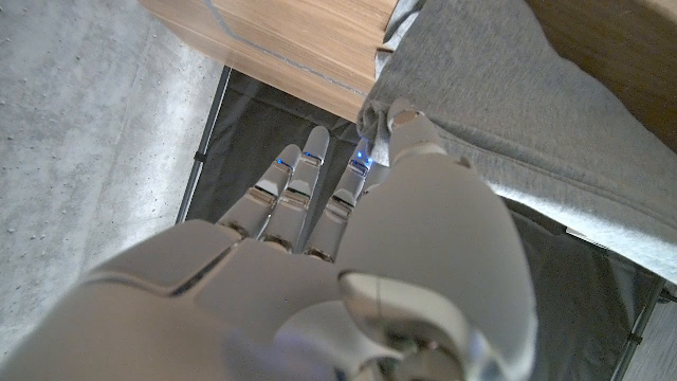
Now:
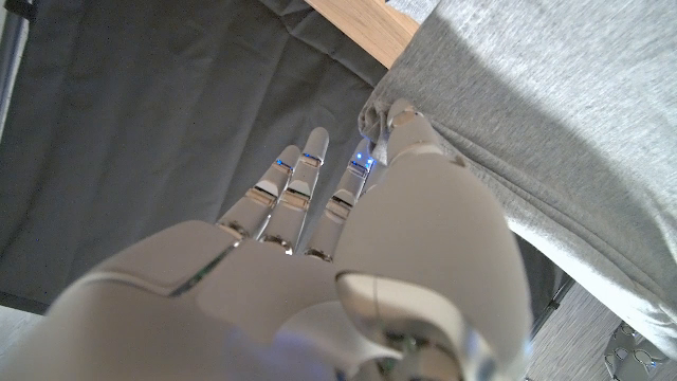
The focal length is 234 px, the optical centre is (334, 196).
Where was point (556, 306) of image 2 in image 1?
[639, 340]
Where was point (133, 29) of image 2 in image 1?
[249, 153]
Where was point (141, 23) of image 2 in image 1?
[253, 150]
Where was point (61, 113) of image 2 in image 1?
[210, 206]
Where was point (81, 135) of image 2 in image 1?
[218, 217]
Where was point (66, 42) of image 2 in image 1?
[216, 167]
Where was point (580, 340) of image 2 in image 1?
out of view
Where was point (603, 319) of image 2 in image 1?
out of view
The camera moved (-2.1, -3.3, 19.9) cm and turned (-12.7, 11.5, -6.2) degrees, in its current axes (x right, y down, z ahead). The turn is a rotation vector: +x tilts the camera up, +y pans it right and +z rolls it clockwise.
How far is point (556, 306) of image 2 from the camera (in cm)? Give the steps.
In image 1: (639, 340)
Lens distortion: small, but non-square pixels can throw off triangulation
Depth: about 86.1 cm
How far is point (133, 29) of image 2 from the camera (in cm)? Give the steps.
In image 1: (249, 153)
Lens distortion: small, but non-square pixels can throw off triangulation
Depth: about 41.6 cm
